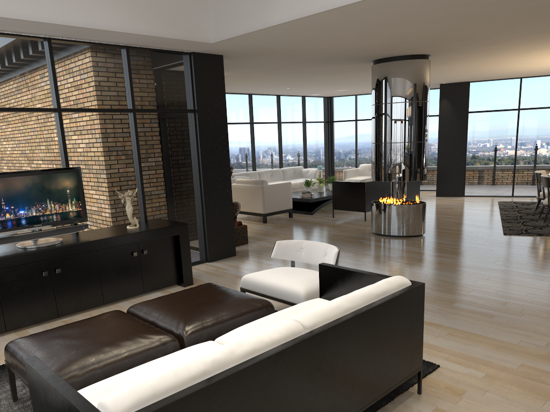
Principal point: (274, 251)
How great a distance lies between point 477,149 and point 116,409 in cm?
1173

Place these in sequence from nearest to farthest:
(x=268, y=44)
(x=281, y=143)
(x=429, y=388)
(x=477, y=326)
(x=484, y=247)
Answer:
(x=429, y=388) → (x=477, y=326) → (x=268, y=44) → (x=484, y=247) → (x=281, y=143)

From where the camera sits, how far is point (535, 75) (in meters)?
10.5

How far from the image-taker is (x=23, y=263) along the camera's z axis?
4.25 meters

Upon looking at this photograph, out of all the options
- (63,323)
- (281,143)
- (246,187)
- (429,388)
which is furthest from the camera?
(281,143)

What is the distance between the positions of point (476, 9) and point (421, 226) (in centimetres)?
363

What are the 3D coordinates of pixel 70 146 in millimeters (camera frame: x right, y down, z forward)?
(-2224, -1140, 5160)

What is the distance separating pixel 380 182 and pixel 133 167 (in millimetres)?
5201

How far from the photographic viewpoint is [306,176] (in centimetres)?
1279

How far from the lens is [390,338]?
268 cm

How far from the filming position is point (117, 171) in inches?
219

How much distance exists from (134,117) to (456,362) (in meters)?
4.36

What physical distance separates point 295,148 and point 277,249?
913 centimetres

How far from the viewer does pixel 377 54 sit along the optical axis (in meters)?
6.76

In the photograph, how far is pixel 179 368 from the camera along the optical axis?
1.82 m

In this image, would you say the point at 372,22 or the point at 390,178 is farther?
the point at 390,178

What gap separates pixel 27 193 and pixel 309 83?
717 cm

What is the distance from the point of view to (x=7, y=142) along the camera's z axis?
15.5 ft

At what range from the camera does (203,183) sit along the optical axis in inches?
249

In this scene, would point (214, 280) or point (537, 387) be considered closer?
point (537, 387)

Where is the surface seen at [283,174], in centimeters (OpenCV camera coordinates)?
(22, -203, 1252)

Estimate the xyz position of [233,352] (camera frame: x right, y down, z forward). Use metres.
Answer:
(-0.17, 0.42, 1.96)

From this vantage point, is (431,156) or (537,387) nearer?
(537,387)
